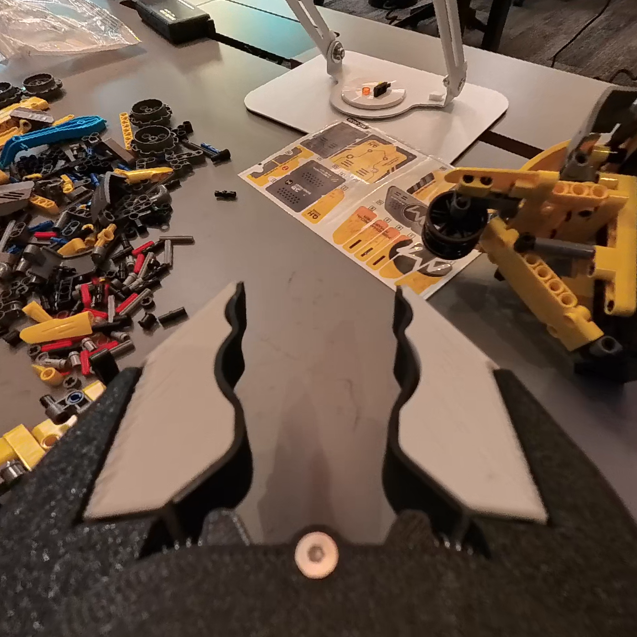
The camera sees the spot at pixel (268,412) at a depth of 18.7 centimetres.
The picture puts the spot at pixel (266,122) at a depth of 35.8 centimetres.
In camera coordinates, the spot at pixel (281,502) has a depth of 16.2 centimetres.
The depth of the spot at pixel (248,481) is 7.7 centimetres.
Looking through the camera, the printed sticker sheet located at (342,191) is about 28.6 centimetres away.
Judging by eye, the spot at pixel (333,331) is 21.4 centimetres from the camera.
